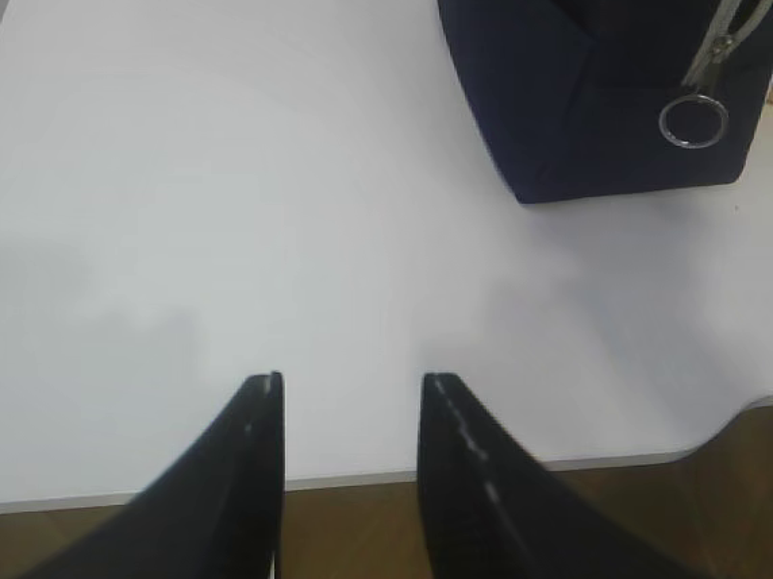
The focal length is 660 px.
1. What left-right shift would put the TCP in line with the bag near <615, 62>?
My estimate is 12.8 cm right.
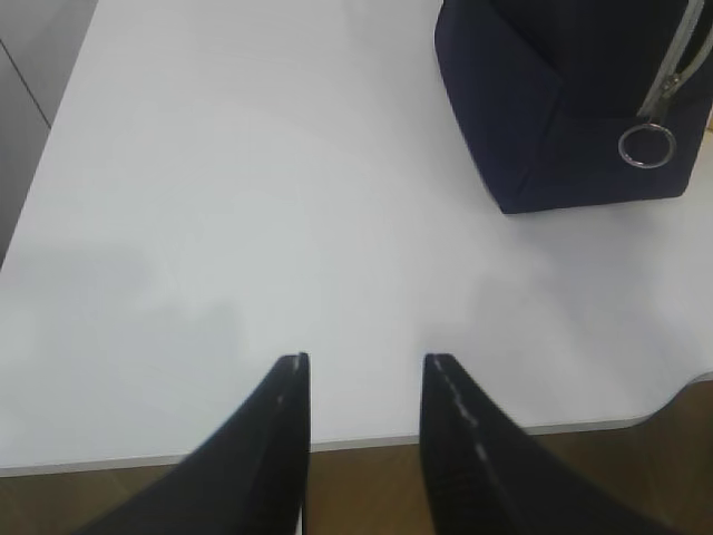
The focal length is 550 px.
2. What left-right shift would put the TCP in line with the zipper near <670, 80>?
My estimate is 17.4 cm right.
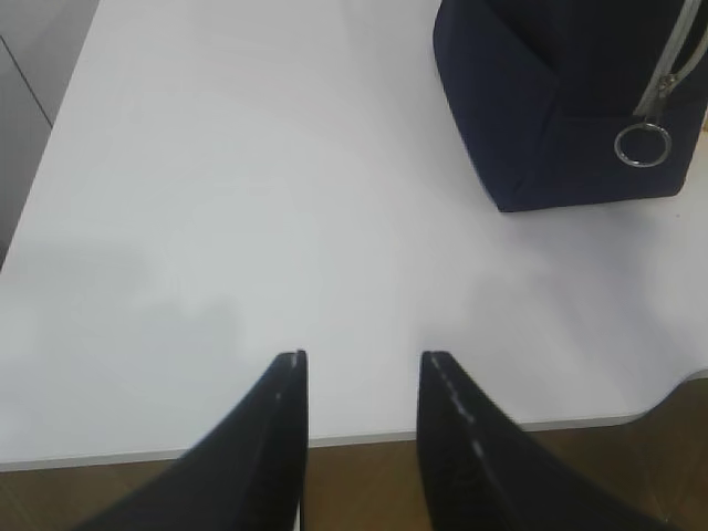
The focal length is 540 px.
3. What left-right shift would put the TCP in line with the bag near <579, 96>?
My estimate is 12.8 cm right.
